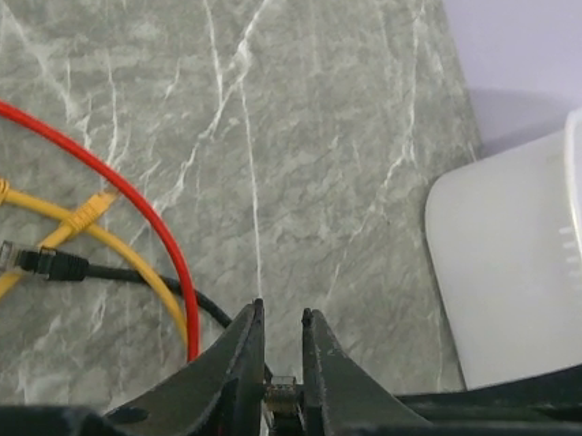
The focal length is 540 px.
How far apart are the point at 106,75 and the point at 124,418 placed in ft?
0.858

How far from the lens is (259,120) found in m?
0.379

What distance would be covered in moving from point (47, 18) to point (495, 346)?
424 mm

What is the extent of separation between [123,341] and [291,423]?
0.529 ft

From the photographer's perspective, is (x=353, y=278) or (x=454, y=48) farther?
(x=454, y=48)

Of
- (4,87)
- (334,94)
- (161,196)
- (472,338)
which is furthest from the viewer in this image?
(472,338)

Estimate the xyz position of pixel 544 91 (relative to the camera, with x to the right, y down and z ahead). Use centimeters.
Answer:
(30.0, -14.9, 63.0)

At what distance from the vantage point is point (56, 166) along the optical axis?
26.8 centimetres

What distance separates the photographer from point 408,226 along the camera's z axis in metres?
0.497

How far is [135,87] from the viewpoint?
0.310 metres

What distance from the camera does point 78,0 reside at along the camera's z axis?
29.5cm

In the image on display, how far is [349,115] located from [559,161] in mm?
171

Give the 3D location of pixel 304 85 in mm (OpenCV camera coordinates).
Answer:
(11, -103, 424)

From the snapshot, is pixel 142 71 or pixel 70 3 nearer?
pixel 70 3

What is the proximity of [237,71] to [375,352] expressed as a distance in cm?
23.9

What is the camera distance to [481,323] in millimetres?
478

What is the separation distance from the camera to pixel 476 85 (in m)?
0.671

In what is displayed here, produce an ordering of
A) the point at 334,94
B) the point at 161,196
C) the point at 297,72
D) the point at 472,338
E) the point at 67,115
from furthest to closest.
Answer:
the point at 472,338 > the point at 334,94 > the point at 297,72 > the point at 161,196 > the point at 67,115

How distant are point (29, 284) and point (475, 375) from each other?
408 millimetres

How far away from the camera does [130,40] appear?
0.315 metres

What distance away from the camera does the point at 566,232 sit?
39.7 centimetres

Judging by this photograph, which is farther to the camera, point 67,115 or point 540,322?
point 540,322

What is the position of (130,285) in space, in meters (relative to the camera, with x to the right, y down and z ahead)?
(-0.085, 0.036, 0.283)
